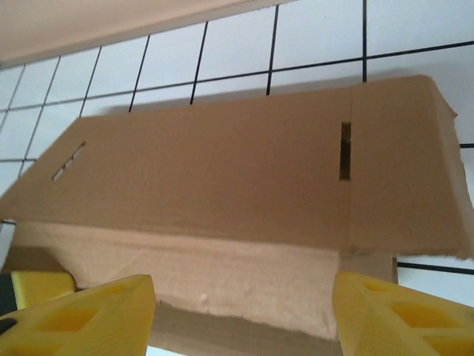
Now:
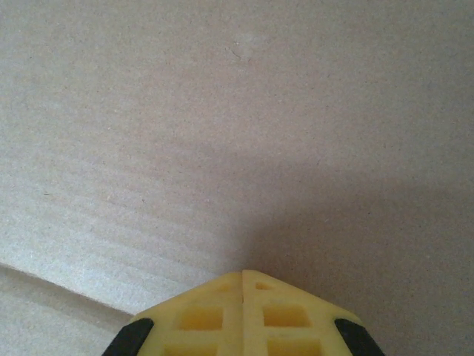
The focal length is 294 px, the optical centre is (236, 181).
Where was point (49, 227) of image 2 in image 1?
out of view
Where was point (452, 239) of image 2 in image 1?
out of view
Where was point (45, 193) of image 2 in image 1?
out of view
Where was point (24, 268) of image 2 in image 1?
out of view
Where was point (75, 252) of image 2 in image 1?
out of view
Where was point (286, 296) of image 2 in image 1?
on the gripper
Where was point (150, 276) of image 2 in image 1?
out of view
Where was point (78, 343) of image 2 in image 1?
out of view
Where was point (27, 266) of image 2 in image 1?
out of view
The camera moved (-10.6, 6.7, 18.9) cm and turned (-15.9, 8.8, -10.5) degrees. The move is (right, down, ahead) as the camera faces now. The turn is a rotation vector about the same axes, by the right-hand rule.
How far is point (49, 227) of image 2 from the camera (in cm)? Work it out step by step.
Match in image 1: out of view, so can't triangulate
Estimated depth ≈ 11.2 cm
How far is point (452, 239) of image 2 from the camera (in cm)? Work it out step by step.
Match in image 1: out of view, so can't triangulate
Estimated depth ≈ 8.6 cm
